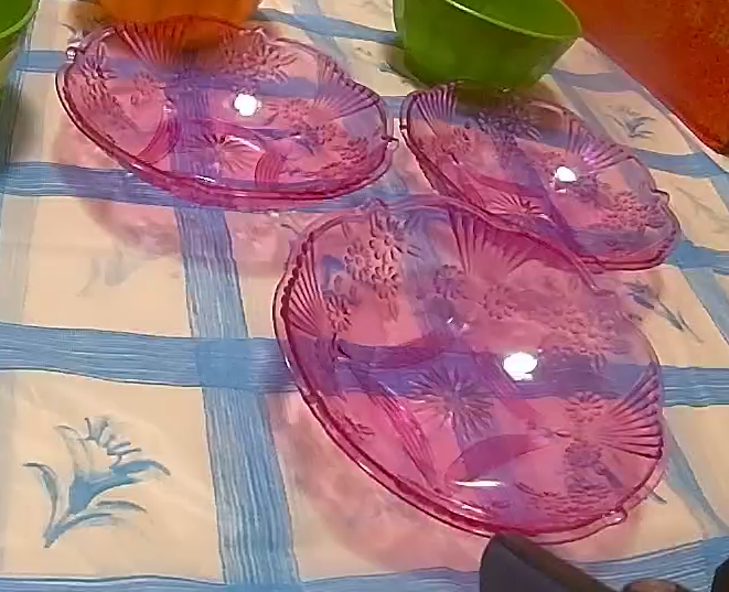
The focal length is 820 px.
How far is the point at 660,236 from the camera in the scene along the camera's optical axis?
46.9 centimetres

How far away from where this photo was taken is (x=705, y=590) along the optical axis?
12.99 inches

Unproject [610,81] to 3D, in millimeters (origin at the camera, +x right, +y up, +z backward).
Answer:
(232, 197, -722)

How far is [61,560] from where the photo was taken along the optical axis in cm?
24.9

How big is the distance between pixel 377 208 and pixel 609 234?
15.9cm

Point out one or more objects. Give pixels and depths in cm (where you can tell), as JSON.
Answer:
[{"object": "small green bowl", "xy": [484, 11]}, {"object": "counter", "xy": [15, 259], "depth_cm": 34.1}]

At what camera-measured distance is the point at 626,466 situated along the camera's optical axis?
1.184ft

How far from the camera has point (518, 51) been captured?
1.787 feet

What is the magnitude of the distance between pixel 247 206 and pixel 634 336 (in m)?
0.22

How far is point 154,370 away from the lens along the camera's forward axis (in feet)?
1.05

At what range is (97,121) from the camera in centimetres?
41.4

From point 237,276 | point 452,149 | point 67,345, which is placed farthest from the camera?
point 452,149

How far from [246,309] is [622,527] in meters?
0.19

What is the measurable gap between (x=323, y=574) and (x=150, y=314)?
13.5cm

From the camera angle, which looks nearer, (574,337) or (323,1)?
(574,337)

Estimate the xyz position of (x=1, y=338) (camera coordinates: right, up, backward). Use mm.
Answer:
(-144, -16, -305)

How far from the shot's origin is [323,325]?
0.37 m

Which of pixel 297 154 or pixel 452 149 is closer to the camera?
pixel 297 154
